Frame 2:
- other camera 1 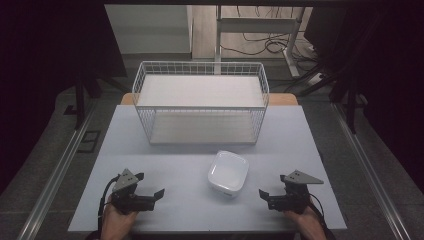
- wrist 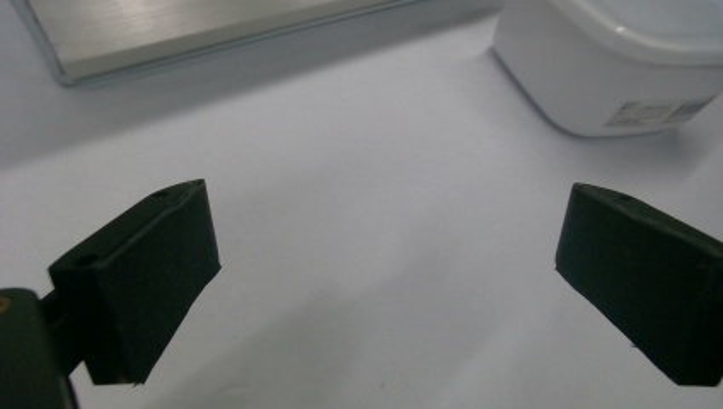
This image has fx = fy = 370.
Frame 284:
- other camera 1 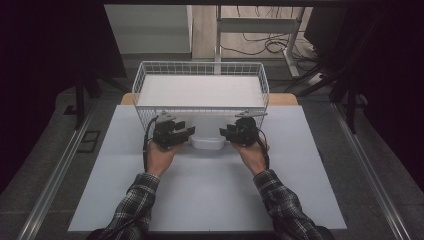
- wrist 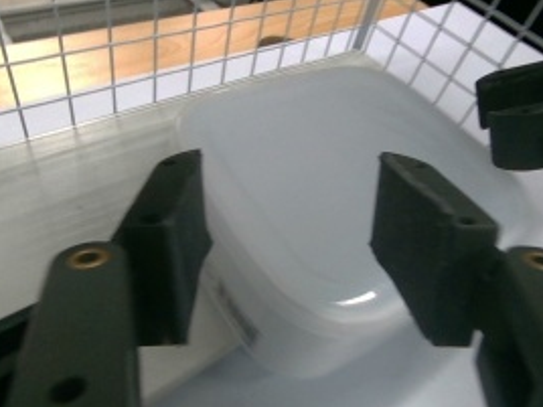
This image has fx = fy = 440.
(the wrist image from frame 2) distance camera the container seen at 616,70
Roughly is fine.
About 0.19 m

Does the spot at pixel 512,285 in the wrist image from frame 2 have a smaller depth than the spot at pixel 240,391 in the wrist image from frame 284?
Yes

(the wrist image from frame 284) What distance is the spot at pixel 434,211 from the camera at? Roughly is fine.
About 0.08 m

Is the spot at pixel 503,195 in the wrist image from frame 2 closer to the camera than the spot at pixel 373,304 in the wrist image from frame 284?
No

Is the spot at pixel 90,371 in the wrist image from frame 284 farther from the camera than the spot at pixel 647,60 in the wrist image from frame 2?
No

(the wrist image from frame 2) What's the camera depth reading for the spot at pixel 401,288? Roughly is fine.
About 0.15 m

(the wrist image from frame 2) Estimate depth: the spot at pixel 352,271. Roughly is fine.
About 0.15 m

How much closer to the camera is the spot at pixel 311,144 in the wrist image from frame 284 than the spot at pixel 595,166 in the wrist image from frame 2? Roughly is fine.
0.03 m

